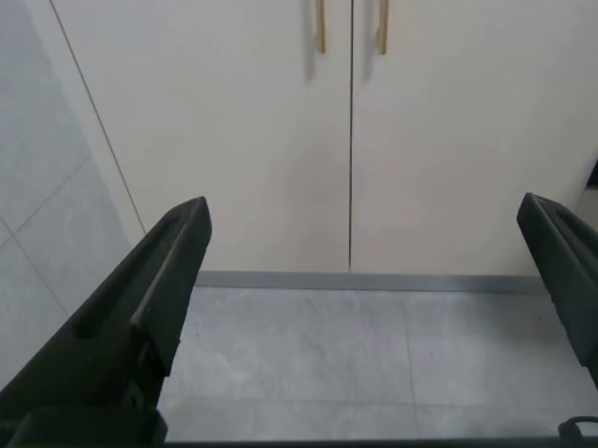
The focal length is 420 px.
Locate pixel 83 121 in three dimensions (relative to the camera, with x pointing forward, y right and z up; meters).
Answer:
(0.646, -0.320, 0.153)

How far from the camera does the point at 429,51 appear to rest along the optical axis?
0.520m

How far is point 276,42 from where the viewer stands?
1.764 ft

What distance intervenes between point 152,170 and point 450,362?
634 millimetres

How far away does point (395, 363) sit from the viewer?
2.551ft

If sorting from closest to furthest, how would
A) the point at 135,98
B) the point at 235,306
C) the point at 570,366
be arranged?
the point at 135,98 < the point at 570,366 < the point at 235,306

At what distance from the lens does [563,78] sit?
51.8cm

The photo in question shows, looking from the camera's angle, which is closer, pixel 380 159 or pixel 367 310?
pixel 380 159

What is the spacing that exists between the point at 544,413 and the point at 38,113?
91.4cm

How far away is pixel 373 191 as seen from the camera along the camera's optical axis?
675 mm

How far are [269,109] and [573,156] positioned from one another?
0.459 m

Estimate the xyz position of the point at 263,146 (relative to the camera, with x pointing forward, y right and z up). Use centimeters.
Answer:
(64.2, -5.2, 11.8)

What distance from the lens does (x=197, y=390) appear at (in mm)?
785

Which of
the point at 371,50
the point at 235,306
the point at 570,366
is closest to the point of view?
the point at 371,50

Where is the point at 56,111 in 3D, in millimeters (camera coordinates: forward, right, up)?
(603, -334, 157)

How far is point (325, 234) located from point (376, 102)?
0.869 ft

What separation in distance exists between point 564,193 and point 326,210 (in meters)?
0.390

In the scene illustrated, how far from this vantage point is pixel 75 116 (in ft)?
2.101

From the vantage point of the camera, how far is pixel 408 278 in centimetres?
87.0

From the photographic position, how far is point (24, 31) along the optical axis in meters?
0.545

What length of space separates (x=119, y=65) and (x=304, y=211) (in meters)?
0.345

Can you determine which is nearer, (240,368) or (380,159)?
(380,159)

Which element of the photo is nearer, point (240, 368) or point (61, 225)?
point (61, 225)
